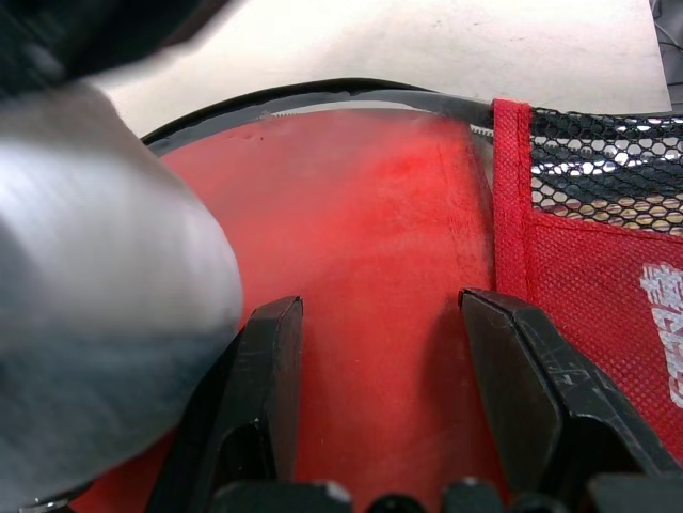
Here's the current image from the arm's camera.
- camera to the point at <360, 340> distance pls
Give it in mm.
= 106
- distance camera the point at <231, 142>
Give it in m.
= 0.156
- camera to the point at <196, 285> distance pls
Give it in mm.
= 72
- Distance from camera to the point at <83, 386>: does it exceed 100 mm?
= No.
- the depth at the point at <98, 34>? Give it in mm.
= 67
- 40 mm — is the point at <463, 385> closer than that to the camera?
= No.
